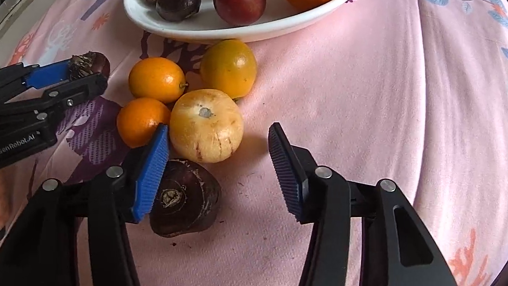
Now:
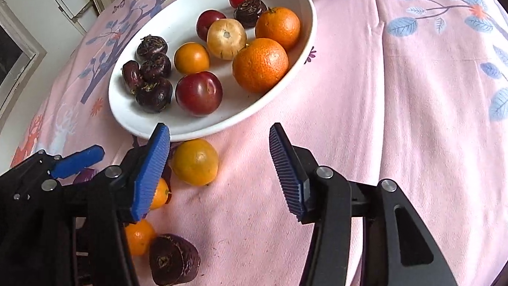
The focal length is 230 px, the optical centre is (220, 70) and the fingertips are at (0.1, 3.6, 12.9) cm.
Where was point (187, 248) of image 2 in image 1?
[208, 179]
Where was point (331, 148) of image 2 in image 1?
[379, 79]
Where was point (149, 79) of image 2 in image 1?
out of view
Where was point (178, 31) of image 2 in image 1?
out of view
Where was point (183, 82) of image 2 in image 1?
out of view
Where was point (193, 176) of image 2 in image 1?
[226, 81]
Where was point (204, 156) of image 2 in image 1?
[243, 60]
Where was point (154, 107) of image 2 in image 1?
[180, 11]
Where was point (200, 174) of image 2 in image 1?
[234, 82]
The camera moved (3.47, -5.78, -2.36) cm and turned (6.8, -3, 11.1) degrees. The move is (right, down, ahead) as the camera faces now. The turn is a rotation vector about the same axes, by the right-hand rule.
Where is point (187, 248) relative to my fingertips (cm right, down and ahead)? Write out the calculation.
In image 1: (208, 179)
Lens distortion: too large to triangulate
Depth ~ 12.4 cm
Right of the camera ~ -2.3 cm
Down from the camera ~ 12.5 cm
From the fingertips = (right, down, depth) - fingertips = (-2.3, 12.5, 12.4) - (0.1, 3.6, 12.9) = (-2.4, 8.9, -0.5) cm
Would the fingertips close on that exact spot? no
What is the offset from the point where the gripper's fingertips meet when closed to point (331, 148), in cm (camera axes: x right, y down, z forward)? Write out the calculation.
In image 1: (379, 79)
Lens distortion: too large to triangulate
Depth ~ 14.7 cm
Right of the camera ~ 8.1 cm
Down from the camera ~ 5.7 cm
From the fingertips = (right, down, depth) - fingertips = (8.1, 5.7, 14.7) - (0.1, 3.6, 12.9) = (8.0, 2.1, 1.8) cm
Would the fingertips close on that exact spot? no
